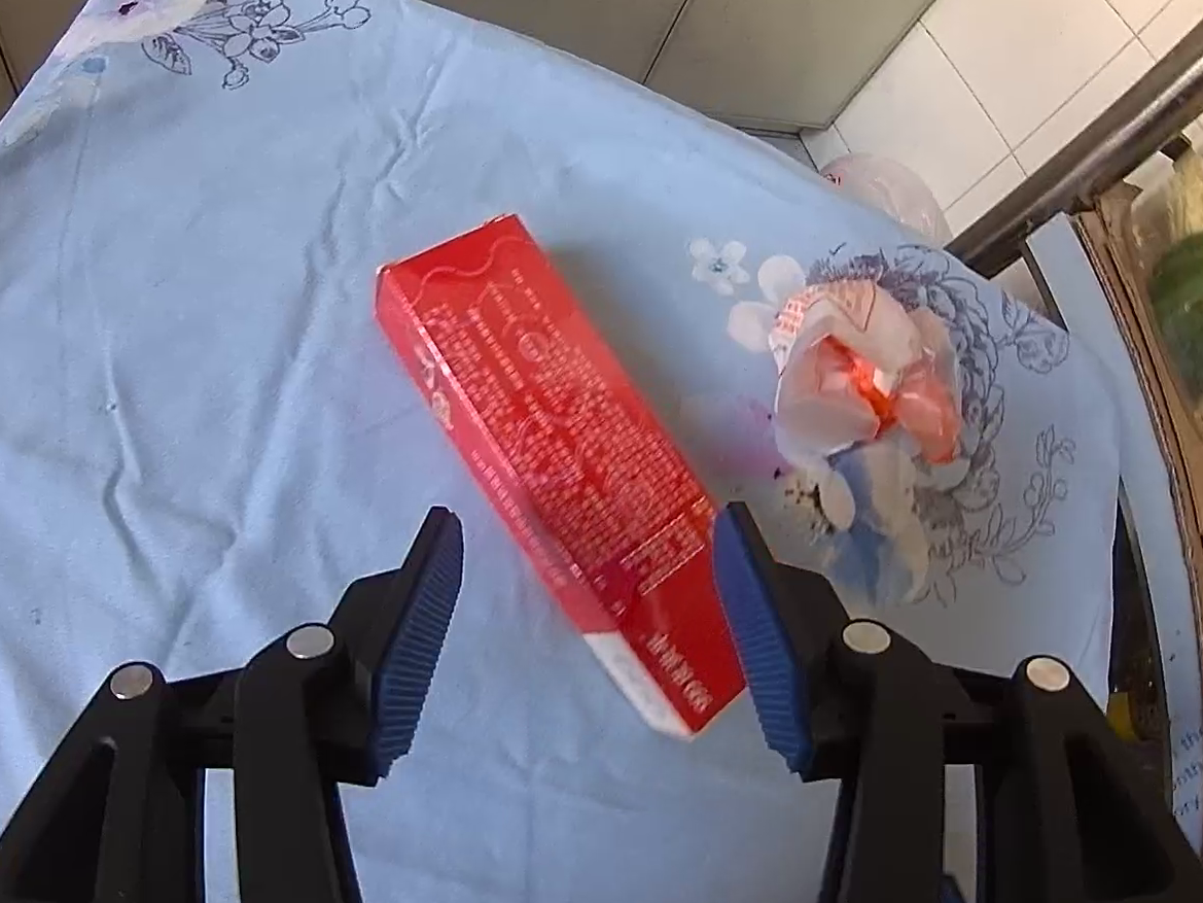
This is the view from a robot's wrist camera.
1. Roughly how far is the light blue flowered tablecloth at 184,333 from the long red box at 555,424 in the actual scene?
4.1 inches
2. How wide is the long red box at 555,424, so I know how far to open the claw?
1.8 inches
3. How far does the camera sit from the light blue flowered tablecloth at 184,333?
5.8 inches
